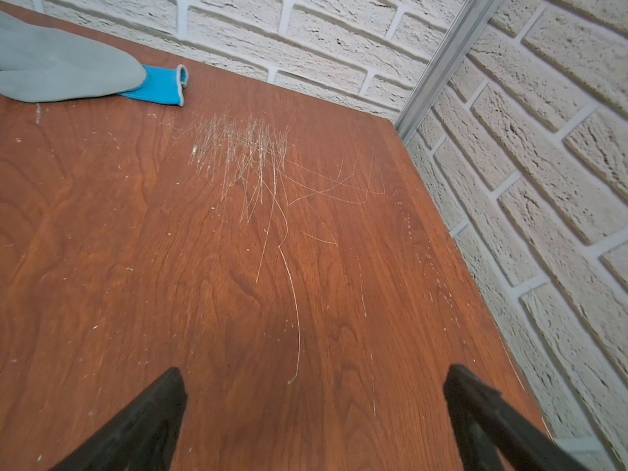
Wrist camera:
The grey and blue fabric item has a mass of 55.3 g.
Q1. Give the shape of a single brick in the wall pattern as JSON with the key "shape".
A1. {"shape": "rectangular"}

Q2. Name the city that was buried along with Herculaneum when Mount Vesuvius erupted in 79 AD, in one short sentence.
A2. The city was Pompeii.

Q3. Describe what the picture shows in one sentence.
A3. Thin, pale hair-like strands lie scattered on a reddish-brown wood-grain surface, with a grey and blue fabric item at the upper left, whitish brick-patterned walls behind, and two dark gripper fingers at the bottom.

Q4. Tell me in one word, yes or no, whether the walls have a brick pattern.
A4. Yes

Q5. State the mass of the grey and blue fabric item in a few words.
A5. 55.3 g

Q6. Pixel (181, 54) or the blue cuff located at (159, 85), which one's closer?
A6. the blue cuff located at (159, 85)

